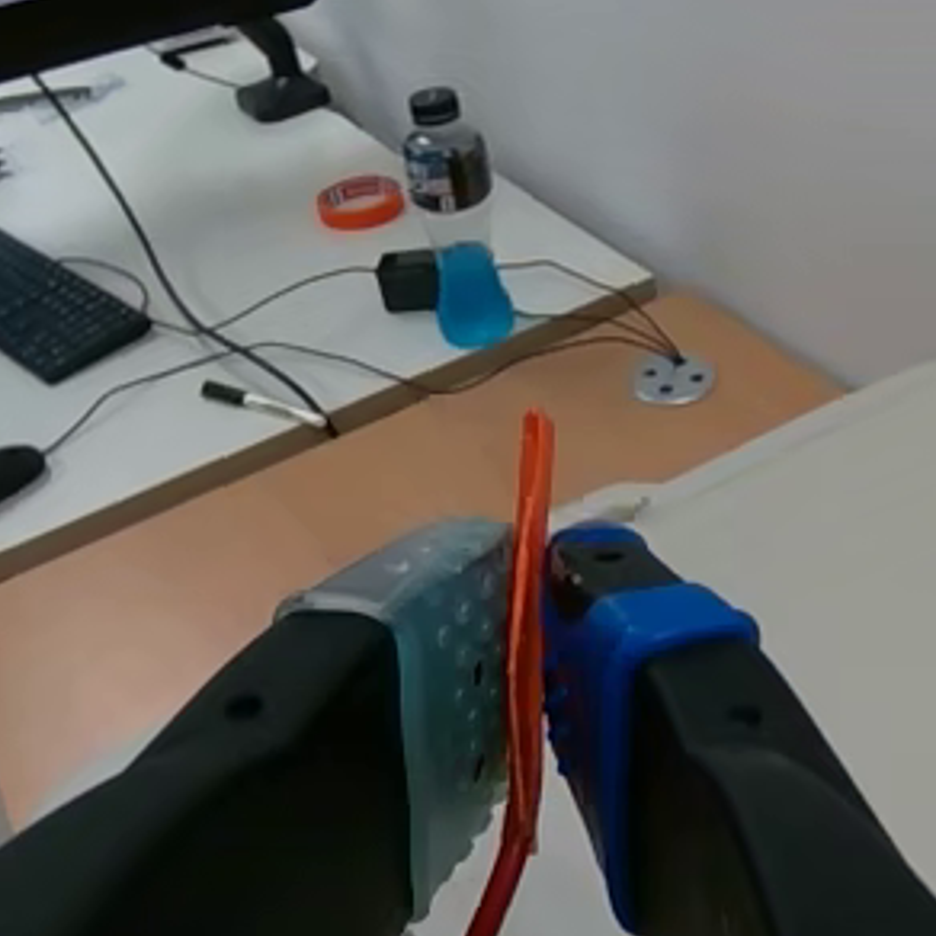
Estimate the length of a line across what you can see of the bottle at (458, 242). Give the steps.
True size ~ 23.2 cm
Endpoints: (436, 87), (474, 347)
Apparent size = sqrt((474 - 436)**2 + (347 - 87)**2) = 263 px
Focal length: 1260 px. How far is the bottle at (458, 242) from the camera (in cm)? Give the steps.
Depth = focal length * true size / apparent size = 1260 * 23.2 / 263 = 111.1 cm
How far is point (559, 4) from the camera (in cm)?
115.9
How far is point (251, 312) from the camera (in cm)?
121.9
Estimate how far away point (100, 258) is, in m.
1.336
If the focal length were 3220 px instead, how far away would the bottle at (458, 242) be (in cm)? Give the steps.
Depth = focal length * true size / apparent size = 3220 * 23.2 / 263 = 284.0 cm
